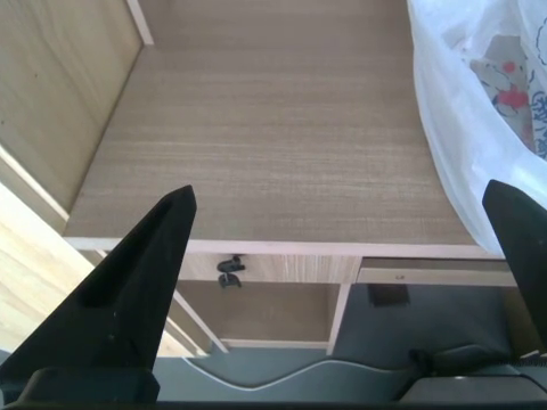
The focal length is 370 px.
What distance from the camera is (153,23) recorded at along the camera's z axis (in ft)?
1.865

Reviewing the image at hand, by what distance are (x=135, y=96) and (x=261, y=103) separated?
0.168 meters

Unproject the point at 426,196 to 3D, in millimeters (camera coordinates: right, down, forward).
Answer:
(168, -9, 403)

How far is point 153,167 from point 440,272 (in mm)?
371

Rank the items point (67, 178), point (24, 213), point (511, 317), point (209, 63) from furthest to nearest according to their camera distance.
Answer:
point (511, 317)
point (209, 63)
point (67, 178)
point (24, 213)

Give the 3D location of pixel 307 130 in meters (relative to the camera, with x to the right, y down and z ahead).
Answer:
(0.042, -0.091, 0.466)

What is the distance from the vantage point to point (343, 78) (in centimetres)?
52.1

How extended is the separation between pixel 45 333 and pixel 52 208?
14.65 inches

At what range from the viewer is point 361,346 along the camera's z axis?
997 mm

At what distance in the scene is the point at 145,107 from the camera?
1.644 feet

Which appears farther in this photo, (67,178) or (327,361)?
(327,361)

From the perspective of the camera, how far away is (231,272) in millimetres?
434

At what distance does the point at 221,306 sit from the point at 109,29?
2.137 feet

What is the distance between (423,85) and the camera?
1.337ft

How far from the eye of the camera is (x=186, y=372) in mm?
995

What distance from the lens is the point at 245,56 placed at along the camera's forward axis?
55.7cm

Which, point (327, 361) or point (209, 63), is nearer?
point (209, 63)

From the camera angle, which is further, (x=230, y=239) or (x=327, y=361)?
(x=327, y=361)

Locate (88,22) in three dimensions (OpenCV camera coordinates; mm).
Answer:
(-209, -208, 449)

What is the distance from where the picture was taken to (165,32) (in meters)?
0.594

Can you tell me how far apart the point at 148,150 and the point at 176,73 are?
5.69 inches

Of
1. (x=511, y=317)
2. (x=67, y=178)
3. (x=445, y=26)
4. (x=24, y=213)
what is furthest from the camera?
(x=511, y=317)

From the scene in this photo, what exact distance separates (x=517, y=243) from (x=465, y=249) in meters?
0.295
